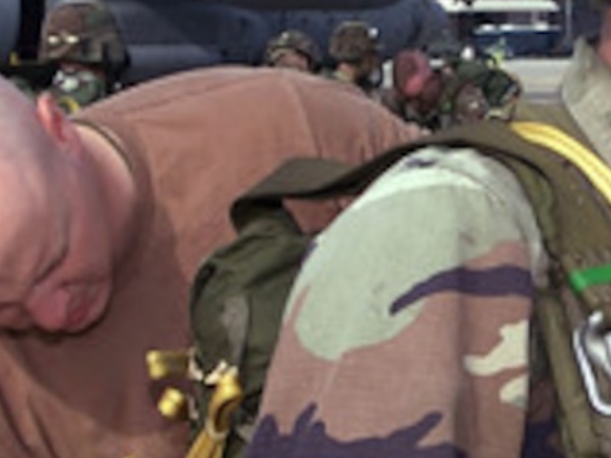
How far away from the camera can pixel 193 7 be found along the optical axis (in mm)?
25737

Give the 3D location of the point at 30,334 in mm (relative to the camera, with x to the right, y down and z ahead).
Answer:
(-370, 142, 2372)

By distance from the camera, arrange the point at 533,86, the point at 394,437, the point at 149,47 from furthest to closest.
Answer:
1. the point at 533,86
2. the point at 149,47
3. the point at 394,437

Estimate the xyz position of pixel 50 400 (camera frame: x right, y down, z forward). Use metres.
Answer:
(-0.34, 0.23, 2.37)

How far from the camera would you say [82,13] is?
29.5 feet

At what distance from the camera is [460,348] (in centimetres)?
157

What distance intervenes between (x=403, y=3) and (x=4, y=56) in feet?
19.3

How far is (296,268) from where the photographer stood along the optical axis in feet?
6.20

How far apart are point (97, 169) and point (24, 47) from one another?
22.6 meters

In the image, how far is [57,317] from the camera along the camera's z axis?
226cm

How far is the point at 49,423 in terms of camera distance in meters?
2.36

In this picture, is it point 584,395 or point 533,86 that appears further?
point 533,86

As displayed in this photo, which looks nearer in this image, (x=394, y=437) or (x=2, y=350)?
(x=394, y=437)

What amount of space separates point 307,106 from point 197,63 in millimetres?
23202

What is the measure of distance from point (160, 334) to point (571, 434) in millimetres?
953

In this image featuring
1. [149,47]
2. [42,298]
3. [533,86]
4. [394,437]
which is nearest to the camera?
[394,437]

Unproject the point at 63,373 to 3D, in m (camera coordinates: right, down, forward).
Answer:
(-0.33, 0.20, 2.38)

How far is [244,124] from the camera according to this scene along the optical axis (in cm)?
255

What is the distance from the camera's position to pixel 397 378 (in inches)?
61.1

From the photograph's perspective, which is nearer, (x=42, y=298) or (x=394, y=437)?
(x=394, y=437)

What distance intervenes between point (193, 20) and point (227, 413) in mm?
24006

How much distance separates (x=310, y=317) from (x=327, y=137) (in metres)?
0.92

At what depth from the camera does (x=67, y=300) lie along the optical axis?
2258mm
